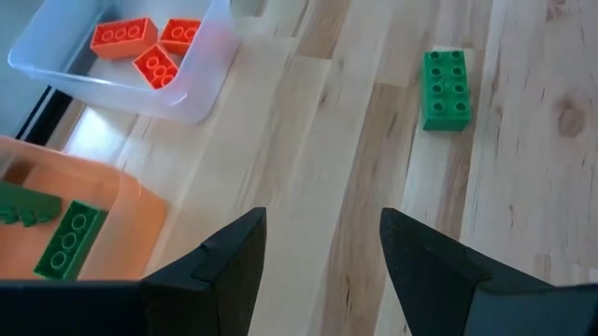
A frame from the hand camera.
Question: Is the orange tub at column 49, row 172 positioned on the right or on the left of the green block at column 445, row 89, as seen in the image?
(a) left (b) right
Answer: a

Question: In the picture, is the red-orange block at column 123, row 37 further left or further right than the green block at column 445, row 89?
(a) left (b) right
Answer: a

Question: Which direction in the image, down or up, should the green block at column 445, row 89 be moved toward the red-orange block at column 123, row 37?
(a) up (b) down
Answer: a

Question: To put the orange tub at column 49, row 172 at the green block at column 445, row 89, which way in the frame must it move? Select up or down.
(a) down (b) up
Answer: b

